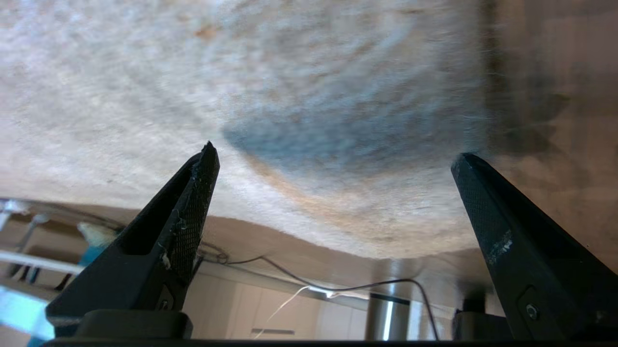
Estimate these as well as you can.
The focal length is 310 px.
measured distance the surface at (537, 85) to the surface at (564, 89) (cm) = 0.8
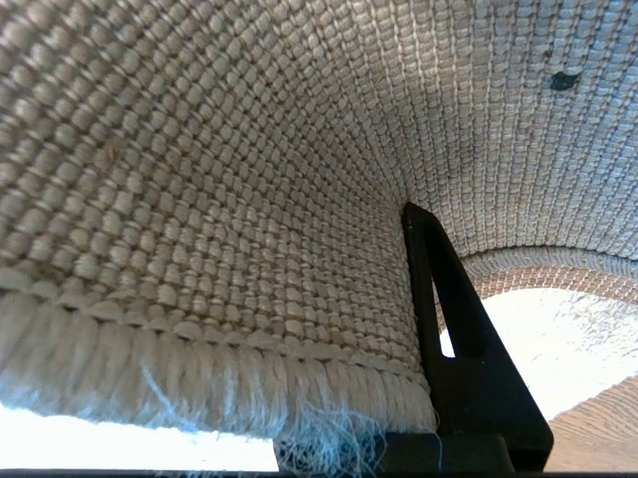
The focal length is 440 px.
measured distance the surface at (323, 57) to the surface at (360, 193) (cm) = 3.7
